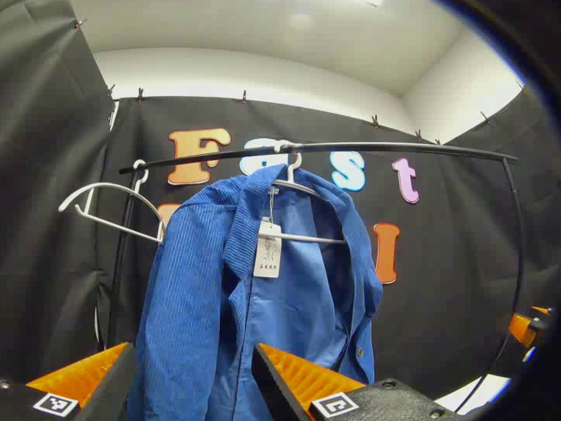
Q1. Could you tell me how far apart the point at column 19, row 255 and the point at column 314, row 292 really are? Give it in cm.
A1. 75.7 centimetres

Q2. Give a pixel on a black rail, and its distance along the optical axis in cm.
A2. column 361, row 147, 40.3 centimetres

